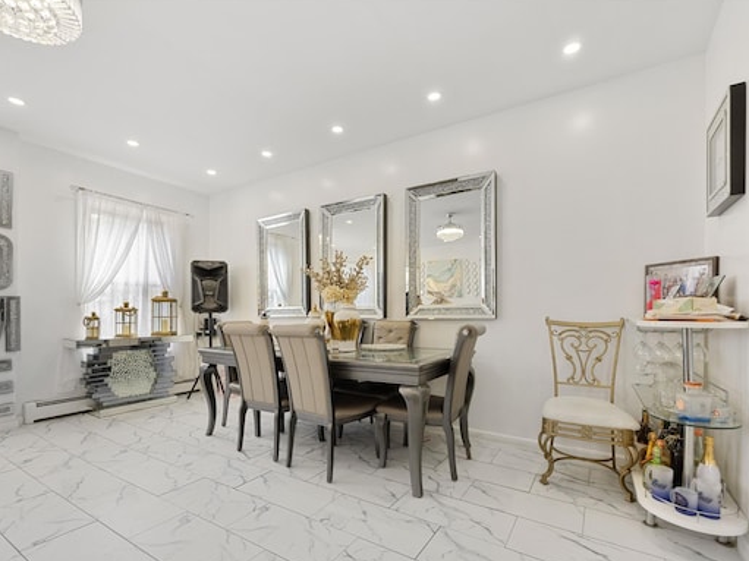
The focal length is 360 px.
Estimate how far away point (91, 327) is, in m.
4.012
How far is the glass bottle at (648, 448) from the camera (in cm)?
204.7
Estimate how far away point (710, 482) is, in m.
1.594
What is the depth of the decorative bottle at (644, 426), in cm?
231.1
